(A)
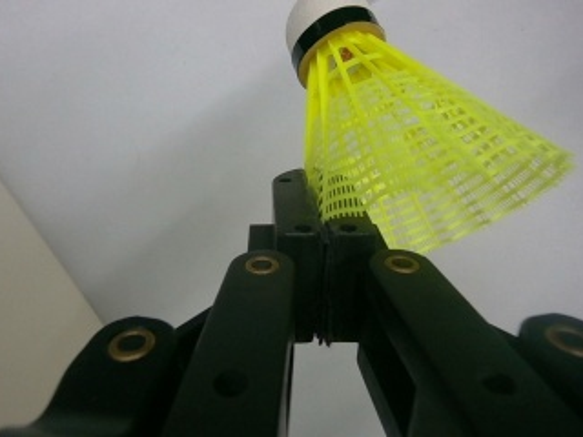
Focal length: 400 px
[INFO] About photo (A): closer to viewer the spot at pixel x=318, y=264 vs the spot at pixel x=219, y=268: the spot at pixel x=318, y=264
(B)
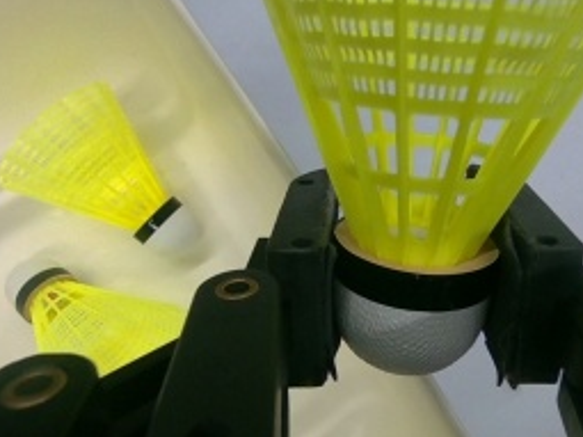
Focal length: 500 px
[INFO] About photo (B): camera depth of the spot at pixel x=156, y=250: 26.4 cm
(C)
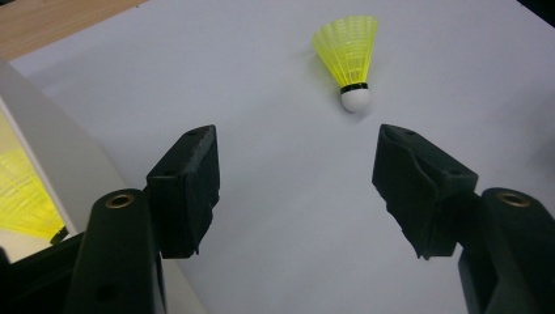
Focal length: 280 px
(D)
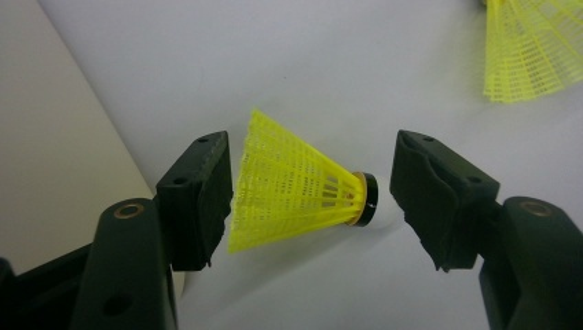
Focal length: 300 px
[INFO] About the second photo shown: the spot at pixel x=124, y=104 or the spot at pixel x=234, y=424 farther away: the spot at pixel x=124, y=104
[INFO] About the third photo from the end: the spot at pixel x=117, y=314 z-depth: 21.9 cm
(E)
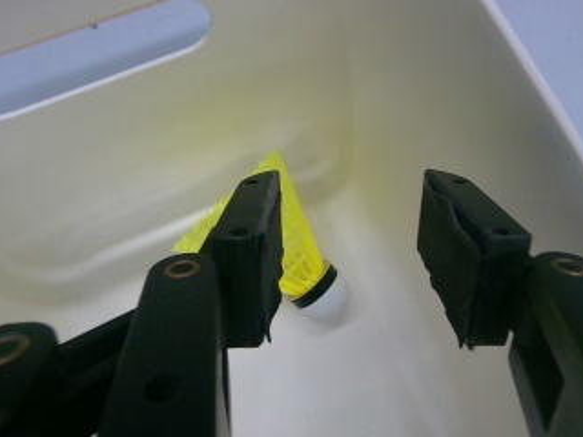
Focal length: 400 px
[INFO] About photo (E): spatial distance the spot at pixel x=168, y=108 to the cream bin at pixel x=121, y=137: 2.3 cm
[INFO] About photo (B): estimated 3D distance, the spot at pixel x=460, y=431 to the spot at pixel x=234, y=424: 23.0 cm
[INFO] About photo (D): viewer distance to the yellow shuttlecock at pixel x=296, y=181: 12.5 cm
